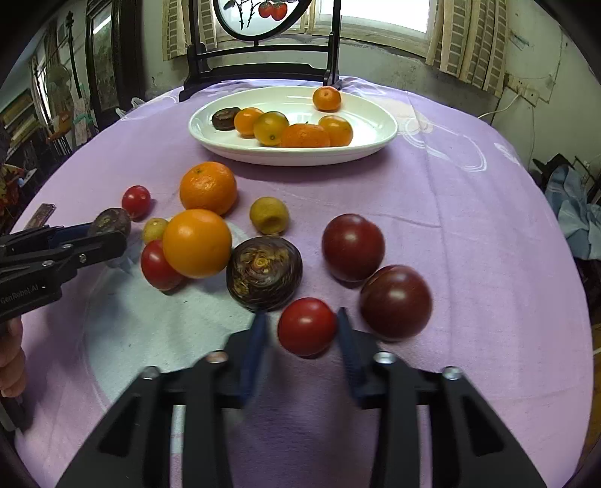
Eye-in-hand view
The estimated distance from the small red tomato seen at <306, 326> to the spot at <224, 275> is 6.9 cm.
The small red tomato seen at <306, 326> appears at a camera distance of 10.2 cm.
The distance of the spot at <263, 414> from the spot at <314, 163> is about 18.7 cm.
The camera sees the spot at <263, 414> at a depth of 9.6 cm.
